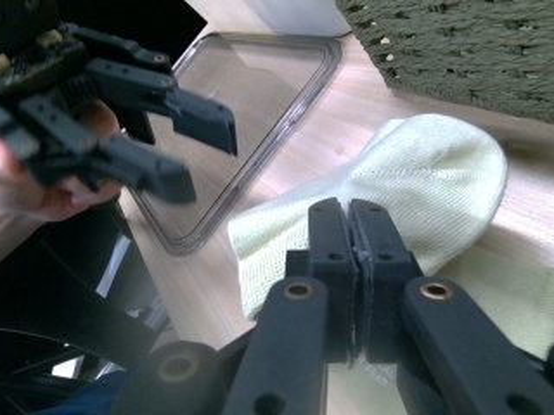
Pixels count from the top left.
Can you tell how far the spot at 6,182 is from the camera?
about 213 mm
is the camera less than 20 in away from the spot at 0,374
no
